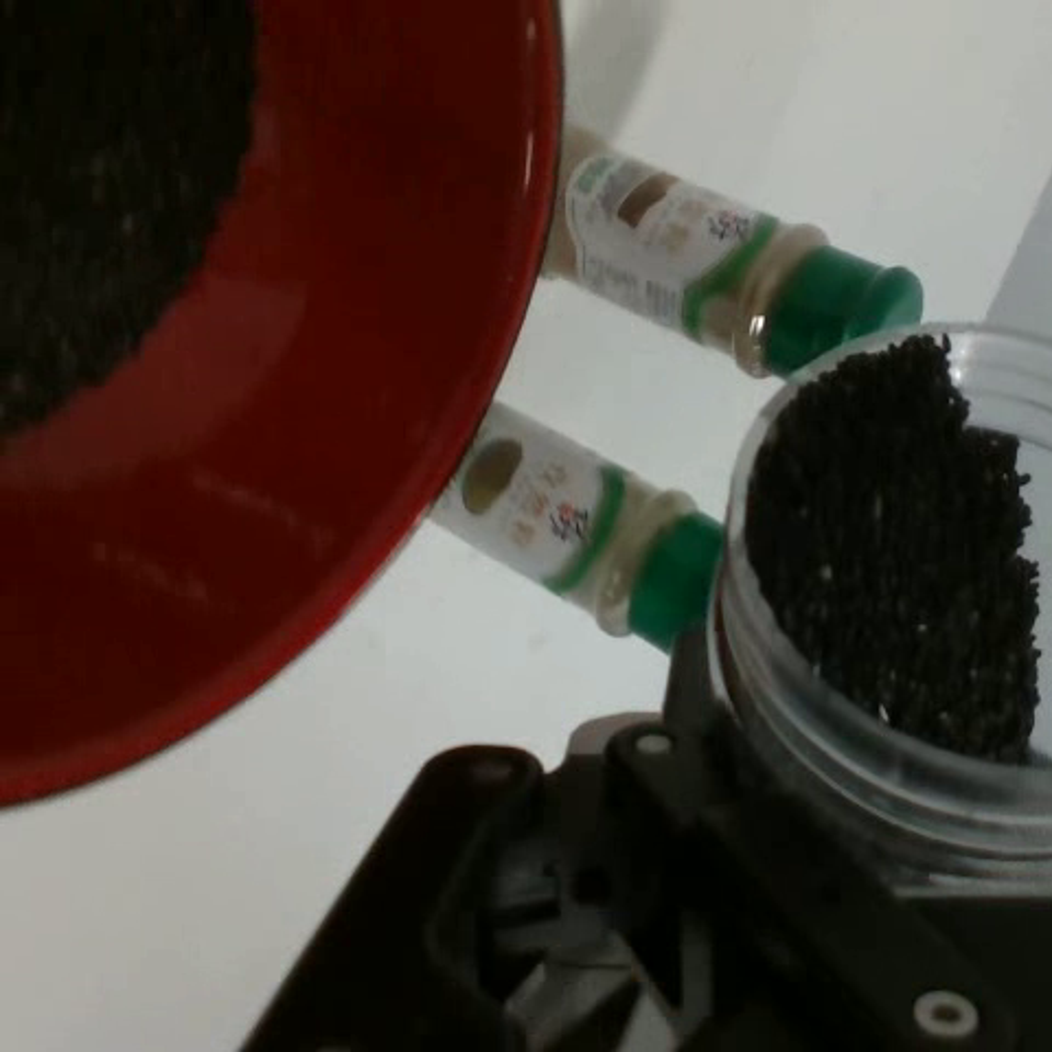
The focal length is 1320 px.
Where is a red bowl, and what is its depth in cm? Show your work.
Pixel: (202, 509)
Edge pixels: (155, 330), (434, 490)
Size in the image = √((434 - 155)² + (490 - 330)²) = 322 px
True size ≈ 5.6 cm
Depth = focal length · true size / size in the image = 1320 · 5.6 / 322 = 23.0 cm
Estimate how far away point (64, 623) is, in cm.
20.9
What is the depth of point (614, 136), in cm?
35.9
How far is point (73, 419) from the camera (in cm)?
22.9
